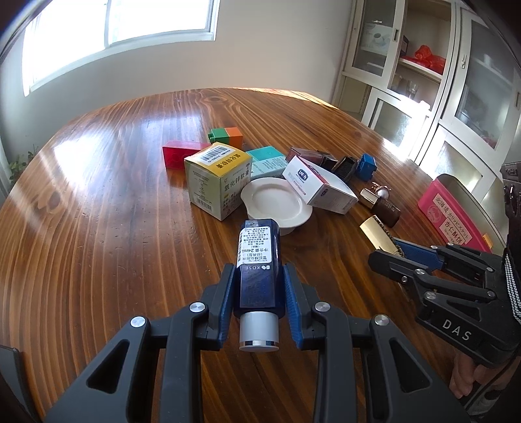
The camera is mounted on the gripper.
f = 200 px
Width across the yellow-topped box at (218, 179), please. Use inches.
2.2 inches.

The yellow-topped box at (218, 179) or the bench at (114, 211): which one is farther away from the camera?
The bench.

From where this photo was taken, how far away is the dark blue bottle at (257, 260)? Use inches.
4.5 inches.

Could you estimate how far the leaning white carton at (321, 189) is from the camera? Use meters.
0.156 meters.

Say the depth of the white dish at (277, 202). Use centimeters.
18.3 centimeters.

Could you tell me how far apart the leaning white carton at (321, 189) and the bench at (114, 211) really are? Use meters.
0.204 meters.

